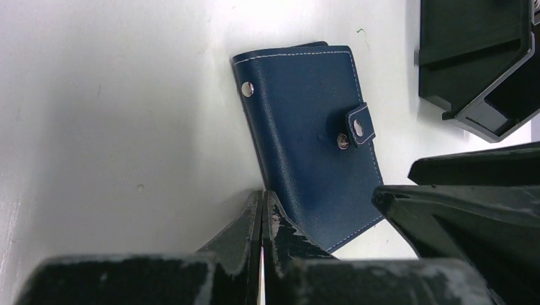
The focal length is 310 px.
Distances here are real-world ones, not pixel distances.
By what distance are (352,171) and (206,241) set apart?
8.8 cm

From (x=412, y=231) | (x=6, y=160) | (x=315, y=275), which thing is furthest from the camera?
(x=412, y=231)

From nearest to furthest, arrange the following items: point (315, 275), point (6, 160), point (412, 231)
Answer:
point (315, 275) → point (6, 160) → point (412, 231)

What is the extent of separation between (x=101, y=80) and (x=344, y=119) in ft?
0.393

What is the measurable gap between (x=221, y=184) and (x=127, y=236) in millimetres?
45

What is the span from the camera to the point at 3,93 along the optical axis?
0.094 metres

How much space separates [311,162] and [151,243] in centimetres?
8.3

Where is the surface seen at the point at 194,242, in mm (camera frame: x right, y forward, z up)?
(-32, 131, -39)

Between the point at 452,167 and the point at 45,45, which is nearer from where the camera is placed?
the point at 45,45

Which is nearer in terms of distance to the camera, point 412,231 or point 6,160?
point 6,160

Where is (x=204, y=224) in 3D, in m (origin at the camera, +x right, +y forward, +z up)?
(-0.029, 0.135, -0.032)

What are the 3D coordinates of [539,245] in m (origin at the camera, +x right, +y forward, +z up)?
(0.075, 0.086, -0.026)

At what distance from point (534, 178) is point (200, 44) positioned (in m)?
0.142

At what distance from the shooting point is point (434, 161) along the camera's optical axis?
14.8 cm

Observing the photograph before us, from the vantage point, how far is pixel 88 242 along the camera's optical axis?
0.348 feet

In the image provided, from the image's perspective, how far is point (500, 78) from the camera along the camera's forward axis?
0.220 m

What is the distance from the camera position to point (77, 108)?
10.6cm

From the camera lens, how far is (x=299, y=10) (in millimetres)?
181

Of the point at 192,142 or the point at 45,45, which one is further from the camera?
the point at 192,142

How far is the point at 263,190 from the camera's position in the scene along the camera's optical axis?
0.157m

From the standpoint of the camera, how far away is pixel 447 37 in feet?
0.845

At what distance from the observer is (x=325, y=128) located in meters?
0.164

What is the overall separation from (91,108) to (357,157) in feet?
0.437
